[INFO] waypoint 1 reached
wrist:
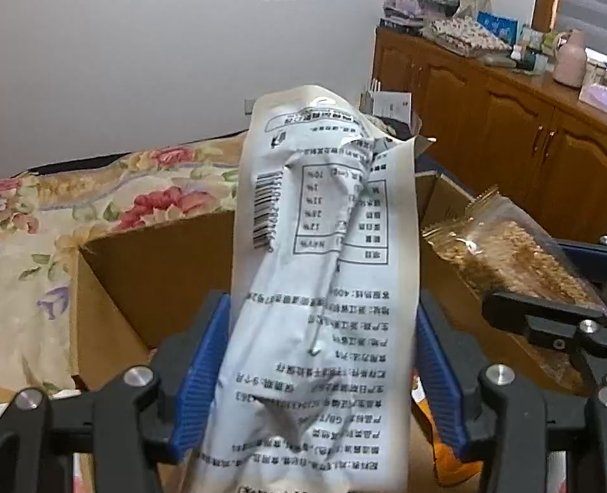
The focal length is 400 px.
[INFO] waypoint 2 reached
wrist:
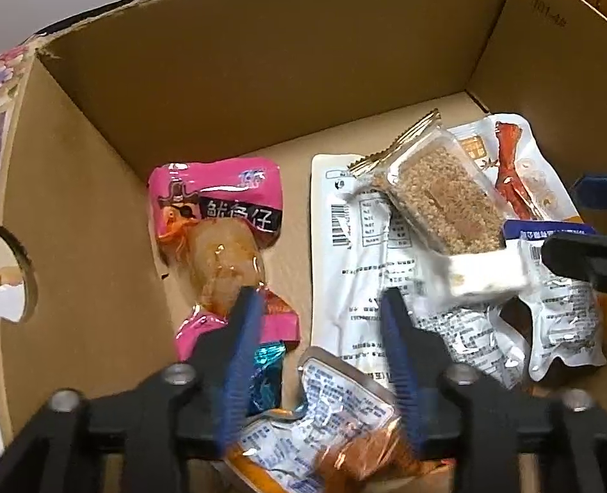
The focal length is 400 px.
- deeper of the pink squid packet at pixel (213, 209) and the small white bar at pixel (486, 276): the pink squid packet
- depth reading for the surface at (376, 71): 23.3 centimetres
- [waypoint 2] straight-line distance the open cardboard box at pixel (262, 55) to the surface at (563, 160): 20.2 centimetres
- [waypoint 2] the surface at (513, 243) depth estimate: 18.0 centimetres
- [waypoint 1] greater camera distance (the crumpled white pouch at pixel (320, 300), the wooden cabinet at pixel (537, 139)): the wooden cabinet
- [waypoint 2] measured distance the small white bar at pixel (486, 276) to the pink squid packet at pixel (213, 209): 14.3 centimetres
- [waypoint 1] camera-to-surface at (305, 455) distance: 9.5 centimetres
